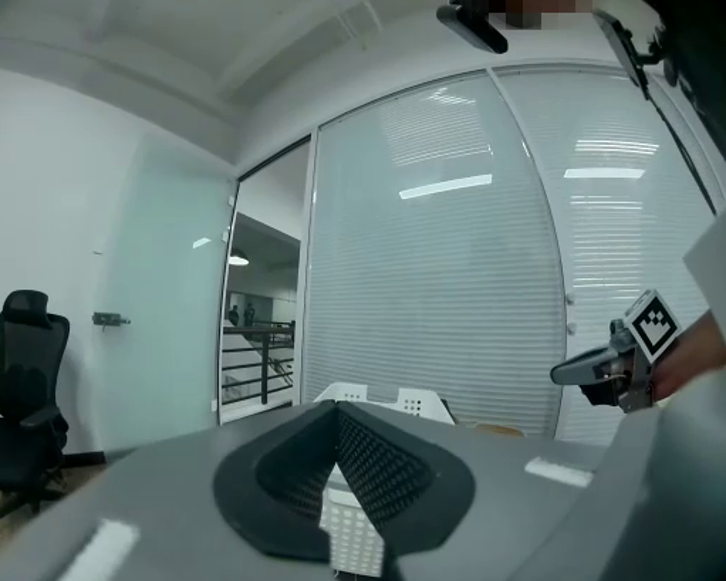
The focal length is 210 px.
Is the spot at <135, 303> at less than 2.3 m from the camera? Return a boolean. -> True
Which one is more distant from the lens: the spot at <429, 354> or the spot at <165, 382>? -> The spot at <165, 382>.
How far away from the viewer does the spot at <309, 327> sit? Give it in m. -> 1.050 m.
